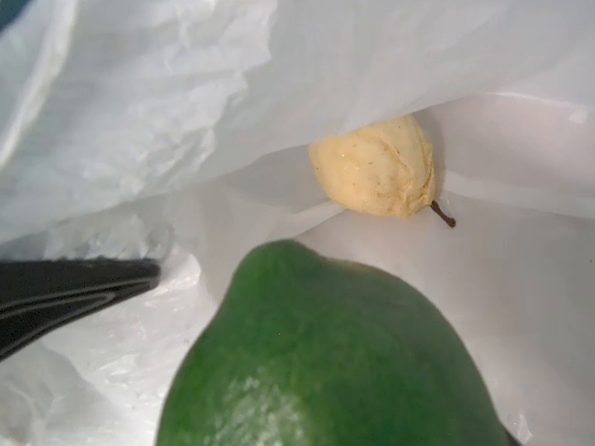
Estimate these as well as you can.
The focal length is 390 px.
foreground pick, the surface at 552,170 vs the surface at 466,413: the surface at 466,413
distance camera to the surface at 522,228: 0.225m
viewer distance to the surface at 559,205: 0.219m
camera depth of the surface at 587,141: 0.219m
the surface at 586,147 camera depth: 0.219m
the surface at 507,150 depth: 0.238m
